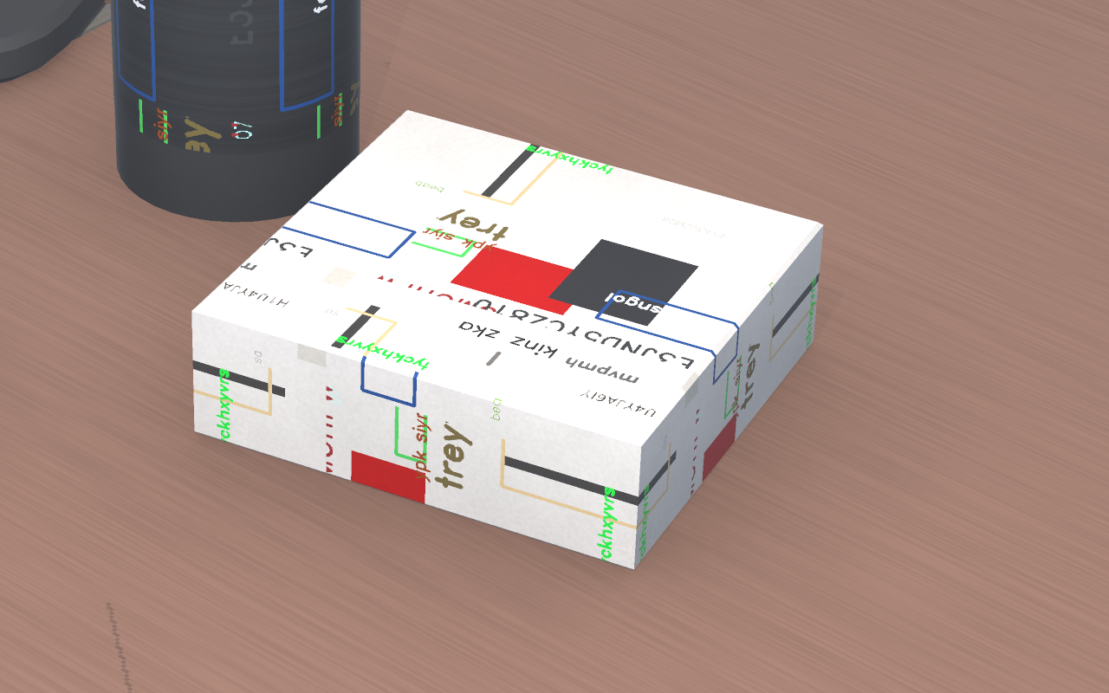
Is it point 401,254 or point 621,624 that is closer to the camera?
point 621,624

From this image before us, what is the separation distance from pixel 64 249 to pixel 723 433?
0.447ft

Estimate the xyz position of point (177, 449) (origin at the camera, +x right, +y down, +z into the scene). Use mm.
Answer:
(-65, 18, 627)

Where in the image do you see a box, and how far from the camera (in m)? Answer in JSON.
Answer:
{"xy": [509, 334], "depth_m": 0.612}

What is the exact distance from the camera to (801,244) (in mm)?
640

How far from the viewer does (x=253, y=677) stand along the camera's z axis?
0.575 meters

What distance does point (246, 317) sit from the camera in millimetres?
614

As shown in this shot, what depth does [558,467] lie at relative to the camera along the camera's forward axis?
1.960 ft

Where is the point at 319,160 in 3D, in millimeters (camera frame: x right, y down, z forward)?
(-45, -35, 690)

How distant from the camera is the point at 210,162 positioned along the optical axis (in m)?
0.683

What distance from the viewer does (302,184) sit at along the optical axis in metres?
0.690

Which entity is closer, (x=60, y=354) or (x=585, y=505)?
(x=585, y=505)

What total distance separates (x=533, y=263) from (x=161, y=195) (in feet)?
0.308

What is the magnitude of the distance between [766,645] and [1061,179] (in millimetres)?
165

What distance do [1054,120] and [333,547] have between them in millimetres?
204

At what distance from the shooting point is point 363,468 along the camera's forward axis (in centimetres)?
61.7

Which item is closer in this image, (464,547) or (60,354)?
(464,547)

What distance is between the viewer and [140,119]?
68.5 cm
